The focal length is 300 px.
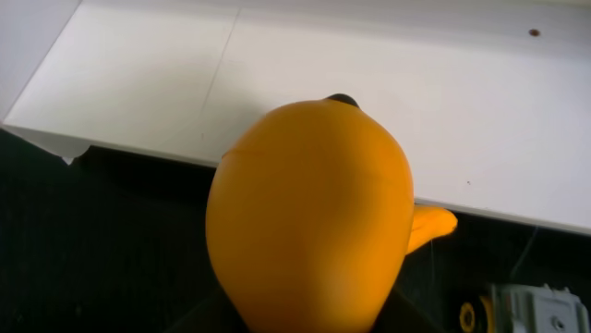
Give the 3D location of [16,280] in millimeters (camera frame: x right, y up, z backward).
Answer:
(-265, -110, -289)

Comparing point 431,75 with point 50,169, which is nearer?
point 431,75

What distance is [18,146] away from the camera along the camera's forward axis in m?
0.355

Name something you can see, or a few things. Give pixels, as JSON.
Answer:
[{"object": "orange duck", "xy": [309, 222]}]

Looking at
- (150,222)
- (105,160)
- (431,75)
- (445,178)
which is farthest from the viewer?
(105,160)

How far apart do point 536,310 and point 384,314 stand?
20.2cm

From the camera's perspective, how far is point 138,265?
0.288 meters

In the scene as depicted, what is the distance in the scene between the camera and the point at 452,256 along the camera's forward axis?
274mm

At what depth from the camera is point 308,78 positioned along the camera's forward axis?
0.802 ft

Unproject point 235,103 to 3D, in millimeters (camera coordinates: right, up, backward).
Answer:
(-42, 51, -239)

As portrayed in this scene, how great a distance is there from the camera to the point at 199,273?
28.1cm

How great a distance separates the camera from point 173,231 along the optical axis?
0.299 metres

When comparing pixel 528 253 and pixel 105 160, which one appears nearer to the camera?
pixel 528 253

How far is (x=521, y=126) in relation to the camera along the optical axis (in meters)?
0.216

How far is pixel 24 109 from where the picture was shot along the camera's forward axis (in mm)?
250

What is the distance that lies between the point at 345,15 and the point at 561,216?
22.3 centimetres

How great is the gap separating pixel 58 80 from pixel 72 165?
0.117 metres

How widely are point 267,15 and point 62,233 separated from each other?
0.986 feet
